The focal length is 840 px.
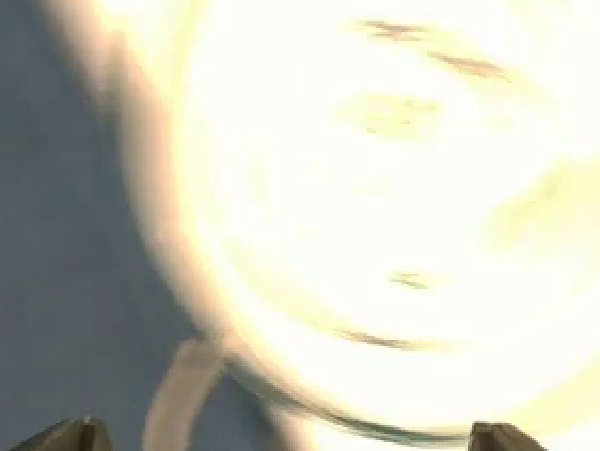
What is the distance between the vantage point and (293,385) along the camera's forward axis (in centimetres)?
28.4

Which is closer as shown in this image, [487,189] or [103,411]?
[487,189]

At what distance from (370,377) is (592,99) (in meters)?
0.11

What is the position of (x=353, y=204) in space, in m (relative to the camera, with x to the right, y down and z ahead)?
(0.017, -0.006, 0.264)

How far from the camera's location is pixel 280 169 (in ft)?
0.90

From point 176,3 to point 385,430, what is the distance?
154 millimetres

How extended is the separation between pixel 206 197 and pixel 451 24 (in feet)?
0.32

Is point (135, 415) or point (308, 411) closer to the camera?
point (308, 411)

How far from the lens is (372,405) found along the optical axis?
27.2cm

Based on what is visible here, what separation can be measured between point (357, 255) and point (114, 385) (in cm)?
11.6

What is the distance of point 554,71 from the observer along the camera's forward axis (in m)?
0.23

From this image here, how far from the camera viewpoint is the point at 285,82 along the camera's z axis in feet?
0.88

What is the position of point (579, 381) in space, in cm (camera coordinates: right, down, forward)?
(8.2, 4.6, 24.1)

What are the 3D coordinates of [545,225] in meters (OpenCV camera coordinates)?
(0.070, 0.000, 0.239)

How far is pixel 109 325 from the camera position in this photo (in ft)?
1.03

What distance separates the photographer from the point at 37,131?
31.4 cm

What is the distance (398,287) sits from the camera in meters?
0.26

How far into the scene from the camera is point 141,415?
31.5cm

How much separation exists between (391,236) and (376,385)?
5.0 cm

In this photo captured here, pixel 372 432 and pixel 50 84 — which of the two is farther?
pixel 50 84

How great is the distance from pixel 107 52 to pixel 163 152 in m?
0.04

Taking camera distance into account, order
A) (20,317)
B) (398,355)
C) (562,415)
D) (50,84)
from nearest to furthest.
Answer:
(562,415), (398,355), (50,84), (20,317)

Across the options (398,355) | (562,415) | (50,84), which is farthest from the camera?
(50,84)
